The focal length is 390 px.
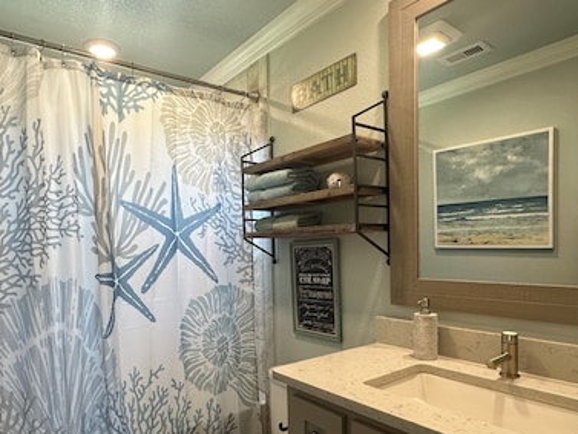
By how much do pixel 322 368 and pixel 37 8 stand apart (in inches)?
75.7

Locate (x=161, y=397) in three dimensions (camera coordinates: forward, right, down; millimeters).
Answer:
(1703, -603, 859)

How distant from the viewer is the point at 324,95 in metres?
1.85

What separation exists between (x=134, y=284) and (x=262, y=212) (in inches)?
30.0

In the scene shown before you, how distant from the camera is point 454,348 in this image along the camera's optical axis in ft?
4.36

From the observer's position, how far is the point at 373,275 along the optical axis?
161cm

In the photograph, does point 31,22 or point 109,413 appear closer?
point 109,413

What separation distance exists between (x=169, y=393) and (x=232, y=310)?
0.52 m

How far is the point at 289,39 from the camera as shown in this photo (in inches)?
79.5

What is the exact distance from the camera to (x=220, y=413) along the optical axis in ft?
6.18

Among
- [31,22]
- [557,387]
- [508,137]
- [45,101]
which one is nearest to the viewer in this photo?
[557,387]

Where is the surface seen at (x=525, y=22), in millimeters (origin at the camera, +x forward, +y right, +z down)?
(1297, 660, -537)

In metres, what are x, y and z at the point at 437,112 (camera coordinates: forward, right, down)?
(1.44, 0.49, -0.33)

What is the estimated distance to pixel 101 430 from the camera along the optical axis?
1492 millimetres

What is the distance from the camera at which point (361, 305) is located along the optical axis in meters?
1.64

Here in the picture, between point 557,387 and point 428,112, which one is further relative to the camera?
point 428,112

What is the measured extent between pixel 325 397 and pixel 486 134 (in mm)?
939

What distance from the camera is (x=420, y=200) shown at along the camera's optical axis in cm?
146

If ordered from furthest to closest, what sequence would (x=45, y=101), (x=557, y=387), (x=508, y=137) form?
(x=45, y=101) → (x=508, y=137) → (x=557, y=387)

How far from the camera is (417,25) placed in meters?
1.52

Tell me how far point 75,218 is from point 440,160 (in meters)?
1.39

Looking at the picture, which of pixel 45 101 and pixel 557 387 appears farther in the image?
pixel 45 101

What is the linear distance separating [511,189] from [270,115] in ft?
4.06
